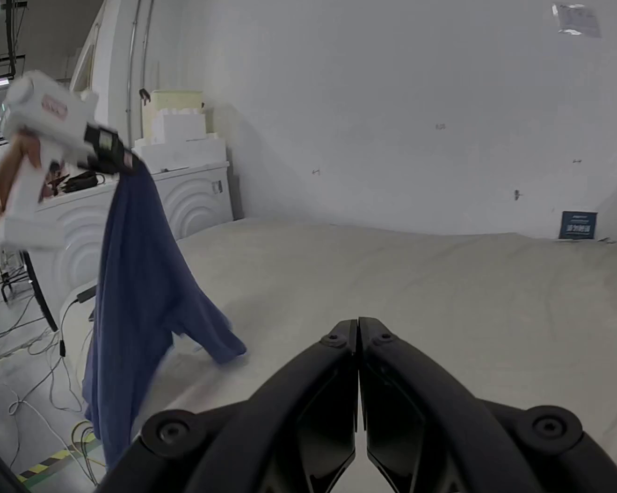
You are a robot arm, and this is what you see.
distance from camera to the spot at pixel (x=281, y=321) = 623 millimetres
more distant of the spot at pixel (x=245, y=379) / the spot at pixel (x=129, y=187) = The spot at pixel (x=245, y=379)
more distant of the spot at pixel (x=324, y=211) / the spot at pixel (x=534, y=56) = The spot at pixel (x=324, y=211)
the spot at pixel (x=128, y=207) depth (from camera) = 341 millimetres
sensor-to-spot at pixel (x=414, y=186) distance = 1095 millimetres
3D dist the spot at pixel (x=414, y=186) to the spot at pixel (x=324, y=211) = 509 millimetres
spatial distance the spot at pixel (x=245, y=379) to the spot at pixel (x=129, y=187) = 379 millimetres
